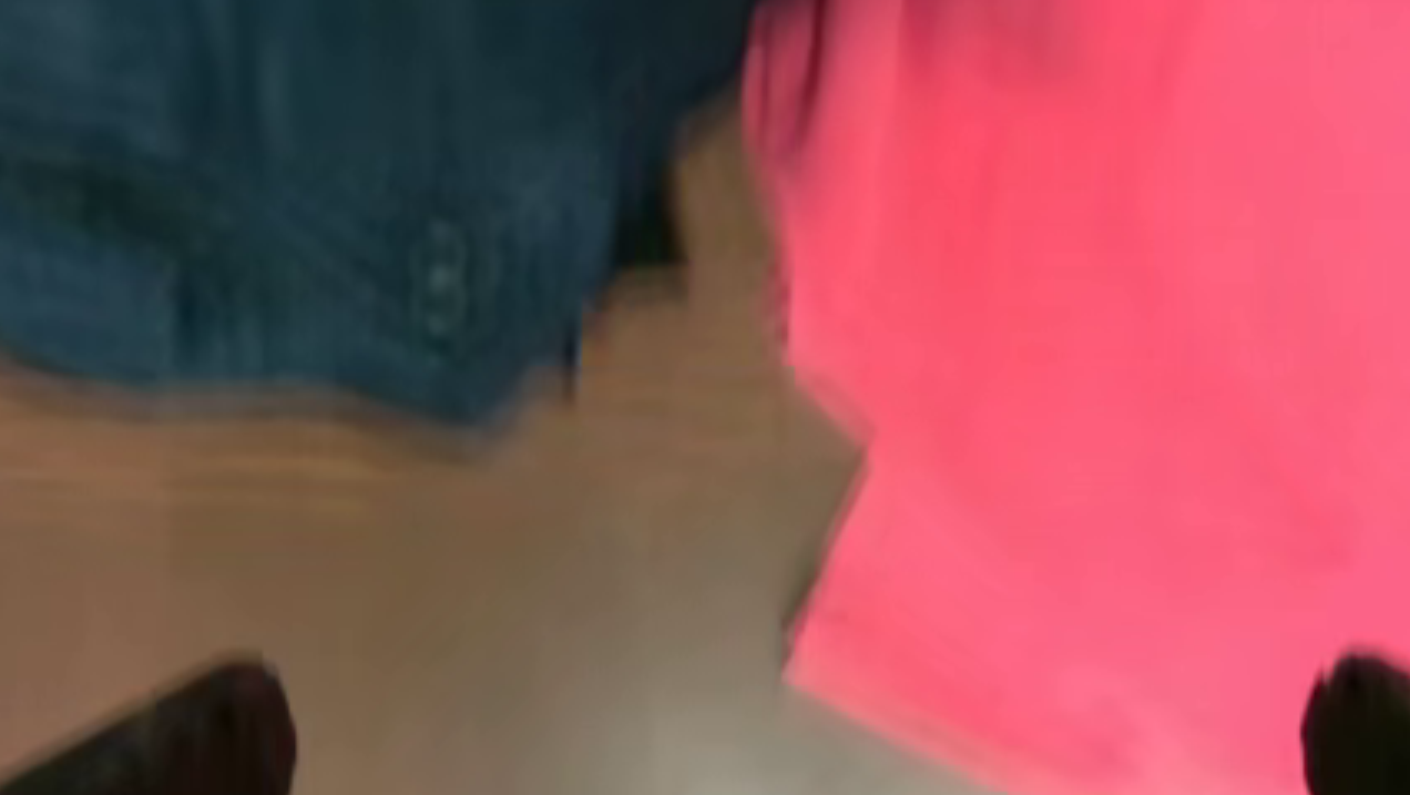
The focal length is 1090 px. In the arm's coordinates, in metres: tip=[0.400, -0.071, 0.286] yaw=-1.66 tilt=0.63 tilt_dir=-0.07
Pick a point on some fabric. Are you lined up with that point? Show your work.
Fabric: pixel (1308, 91)
Where the gripper would land if it went straight down: (809, 568)
Offset right in the image: about 0.184 m
Offset up in the image: about 0.177 m
Image right, in the arm's axes = (cos(yaw), sin(yaw)) = (cos(-1.66), sin(-1.66)) = (-0.089, -0.996)
Image up, in the arm's axes = (-sin(yaw), cos(yaw)) = (0.996, -0.089)
Move = offset right * image right + offset up * image up = 0.184 * (-0.089, -0.996) + 0.177 * (0.996, -0.089) = (0.160, -0.199) m
Target = tip + move = (0.400, -0.071) + (0.160, -0.199) = (0.560, -0.270) m
Length of the move = sqrt(0.160^2 + (-0.199)^2) = 0.255 m
Lined up (within 0.02 m)? 0.255 >= 0.02, so no
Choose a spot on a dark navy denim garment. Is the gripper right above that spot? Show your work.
Dark navy denim garment: pixel (257, 41)
Where the gripper would land if it went straight down: (809, 568)
Offset right in the image: about -0.160 m
Offset up in the image: about 0.149 m
Image right, in the arm's axes = (cos(yaw), sin(yaw)) = (cos(-1.66), sin(-1.66)) = (-0.089, -0.996)
Image up, in the arm's axes = (-sin(yaw), cos(yaw)) = (0.996, -0.089)
Move = offset right * image right + offset up * image up = -0.160 * (-0.089, -0.996) + 0.149 * (0.996, -0.089) = (0.163, 0.146) m
Target = tip + move = (0.400, -0.071) + (0.163, 0.146) = (0.563, 0.075) m
Length of the move = sqrt(0.163^2 + 0.146^2) = 0.219 m
Lined up (within 0.02 m)? 0.219 >= 0.02, so no
